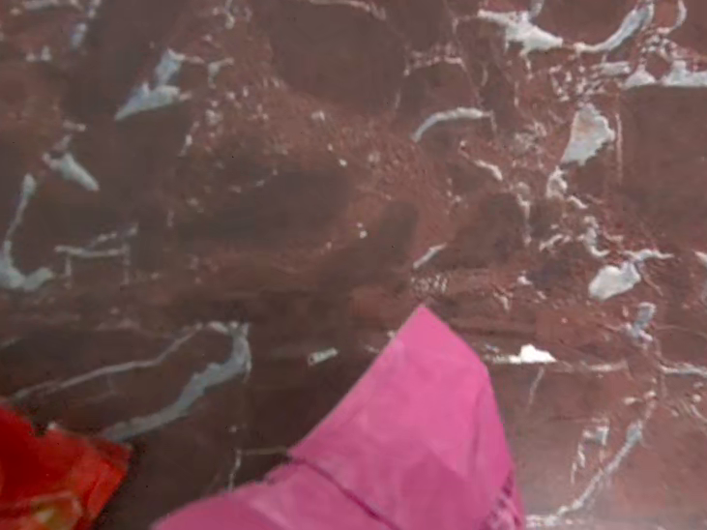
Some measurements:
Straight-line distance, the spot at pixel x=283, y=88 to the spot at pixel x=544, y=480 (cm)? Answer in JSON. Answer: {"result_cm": 10.0}
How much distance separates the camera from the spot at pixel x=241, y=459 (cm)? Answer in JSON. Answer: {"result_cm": 13.8}
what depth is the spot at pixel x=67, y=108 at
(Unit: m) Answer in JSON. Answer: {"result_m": 0.141}
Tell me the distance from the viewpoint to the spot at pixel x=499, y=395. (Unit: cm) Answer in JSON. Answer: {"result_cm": 14.5}
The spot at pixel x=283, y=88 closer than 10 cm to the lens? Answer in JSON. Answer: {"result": false}
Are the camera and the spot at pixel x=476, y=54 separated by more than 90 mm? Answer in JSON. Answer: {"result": true}
